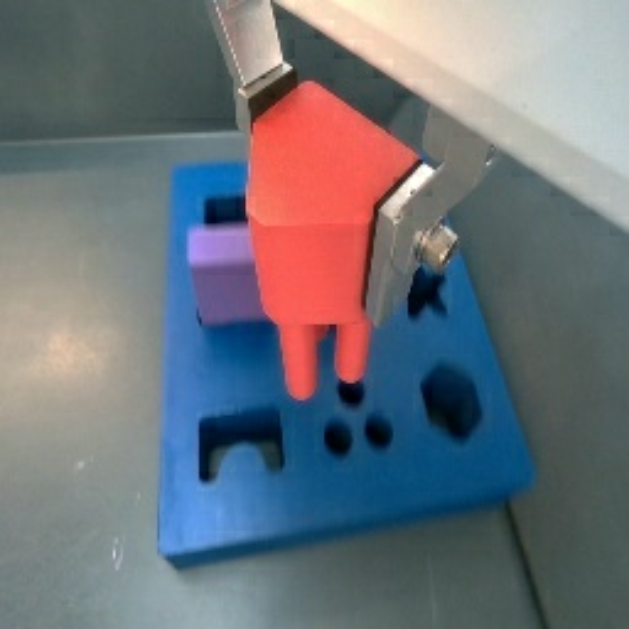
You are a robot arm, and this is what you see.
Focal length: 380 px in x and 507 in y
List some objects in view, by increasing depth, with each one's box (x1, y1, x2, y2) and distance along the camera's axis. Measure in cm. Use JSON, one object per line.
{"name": "purple block", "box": [187, 224, 268, 324], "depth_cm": 22.5}
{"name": "blue shape sorting board", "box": [160, 165, 533, 568], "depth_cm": 24.8}

